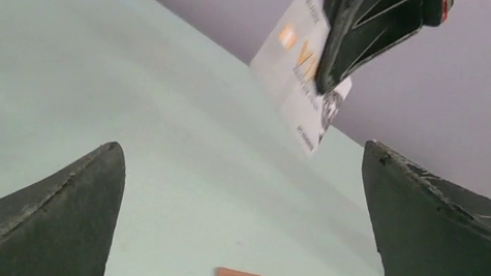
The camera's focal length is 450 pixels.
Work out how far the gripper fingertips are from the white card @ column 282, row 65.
The gap is 65 mm.
